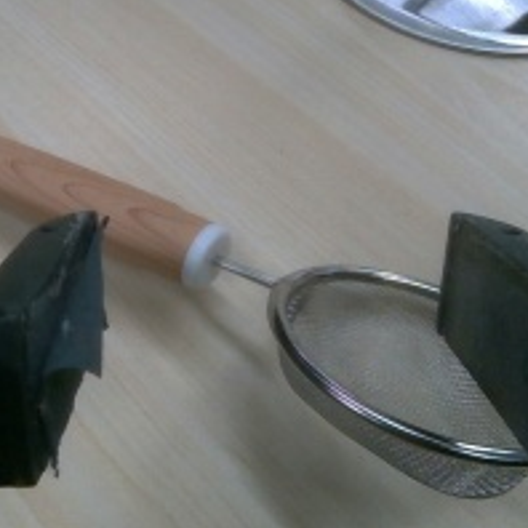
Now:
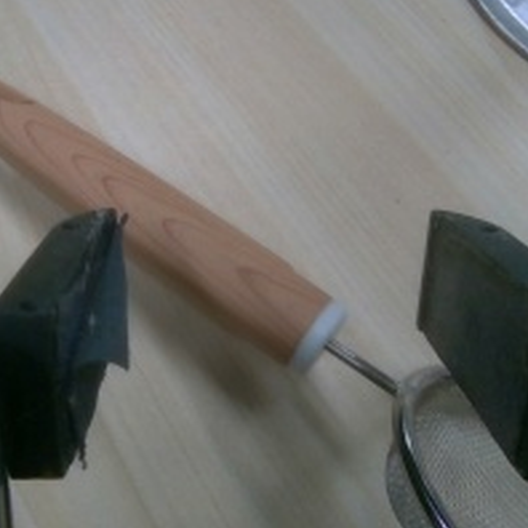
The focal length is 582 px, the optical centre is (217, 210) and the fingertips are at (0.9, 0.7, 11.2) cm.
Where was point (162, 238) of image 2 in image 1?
[64, 199]
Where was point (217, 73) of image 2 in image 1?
[113, 77]
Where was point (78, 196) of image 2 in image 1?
out of view
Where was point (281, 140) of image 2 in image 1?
[174, 120]
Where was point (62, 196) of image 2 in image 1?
out of view
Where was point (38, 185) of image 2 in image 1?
out of view
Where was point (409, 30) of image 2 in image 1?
[278, 18]
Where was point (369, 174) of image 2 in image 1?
[253, 135]
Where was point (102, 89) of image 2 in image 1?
[14, 105]
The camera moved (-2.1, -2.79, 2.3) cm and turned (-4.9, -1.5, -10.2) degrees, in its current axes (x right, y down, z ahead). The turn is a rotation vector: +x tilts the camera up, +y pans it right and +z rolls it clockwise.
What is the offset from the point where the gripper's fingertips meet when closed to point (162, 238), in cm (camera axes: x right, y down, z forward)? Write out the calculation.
Match in image 1: (64, 199)
Lens distortion: small
With the camera's turn undone = (64, 199) rotated by (4.9, 1.5, 10.2) degrees = (88, 124)
Shift in y = 124 - 238 = -114 px
Pixels from centre = 124 - 210 = -86 px
Depth = (focal length * move down - pixels from centre * move ahead) / shift = (582 * (-2.79) - (-86) * 2.3) / (-114) = (-1623.78 - (-197.8)) / (-114) = -1425.98 / (-114) = 12.5 cm
Right of the camera = (x - centre x) * depth / focal length = (162 - 217) * 12.5 / 582 = -1.2 cm
Down from the camera = (y - centre y) * depth / focal length = (238 - 210) * 12.5 / 582 = 0.6 cm
From the fingertips = (right, down, depth) - fingertips = (-1.2, 0.6, 12.5) - (0.9, 0.7, 11.2) = (-2.1, -0.1, 1.3) cm
Is that point where the fingertips would close? maybe
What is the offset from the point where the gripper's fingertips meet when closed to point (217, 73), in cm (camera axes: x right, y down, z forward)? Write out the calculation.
Match in image 1: (113, 77)
Lens distortion: small
With the camera's turn undone = (113, 77) rotated by (4.9, 1.5, 10.2) degrees = (156, 9)
Shift in y = 9 - 73 = -64 px
Pixels from centre = 9 - 210 = -201 px
Depth = (focal length * move down - pixels from centre * move ahead) / shift = (582 * (-2.79) - (-201) * 2.3) / (-64) = (-1623.78 - (-462.3)) / (-64) = -1161.48 / (-64) = 18.1 cm
Right of the camera = (x - centre x) * depth / focal length = (217 - 217) * 18.1 / 582 = 0.0 cm
Down from the camera = (y - centre y) * depth / focal length = (73 - 210) * 18.1 / 582 = -4.3 cm
From the fingertips = (right, down, depth) - fingertips = (0.0, -4.3, 18.1) - (0.9, 0.7, 11.2) = (-0.9, -5.0, 6.9) cm
Is that point where the fingertips would close? no
